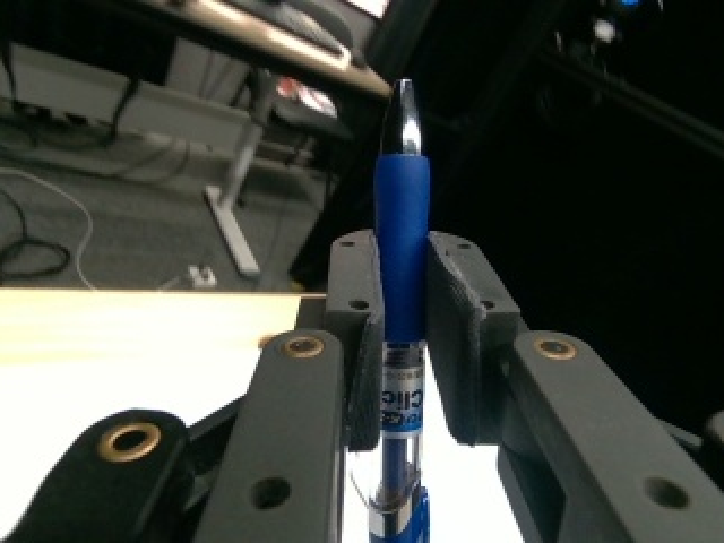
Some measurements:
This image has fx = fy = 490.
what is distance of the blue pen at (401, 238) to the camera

Its depth is about 9.4 cm.

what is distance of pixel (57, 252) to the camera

Its depth is about 129.8 cm.

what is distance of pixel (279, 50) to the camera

Its depth is about 100.5 cm.

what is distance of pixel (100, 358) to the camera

Its depth is about 36.5 cm.

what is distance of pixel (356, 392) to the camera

Its depth is about 7.4 cm.

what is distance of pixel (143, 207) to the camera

Its depth is about 161.9 cm.

